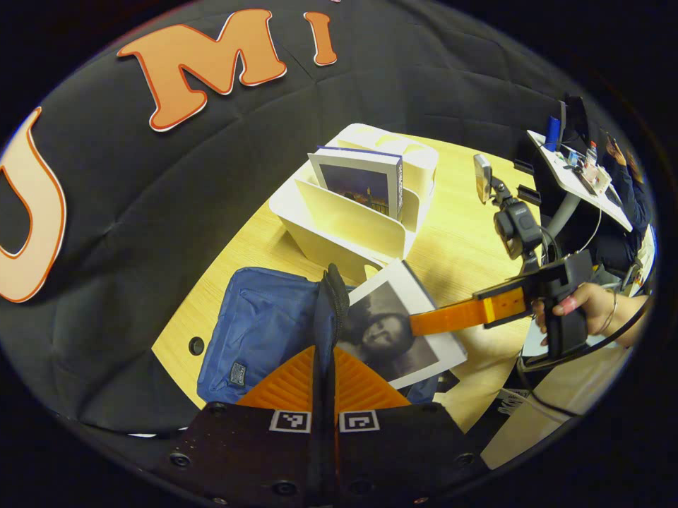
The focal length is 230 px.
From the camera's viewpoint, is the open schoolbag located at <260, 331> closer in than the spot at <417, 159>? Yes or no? yes
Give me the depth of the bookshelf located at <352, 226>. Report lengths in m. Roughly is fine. 0.47
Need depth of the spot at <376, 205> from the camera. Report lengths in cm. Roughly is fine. 42
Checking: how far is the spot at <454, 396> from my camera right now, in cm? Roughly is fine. 31
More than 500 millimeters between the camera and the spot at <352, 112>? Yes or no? yes
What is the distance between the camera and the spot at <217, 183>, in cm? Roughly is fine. 45
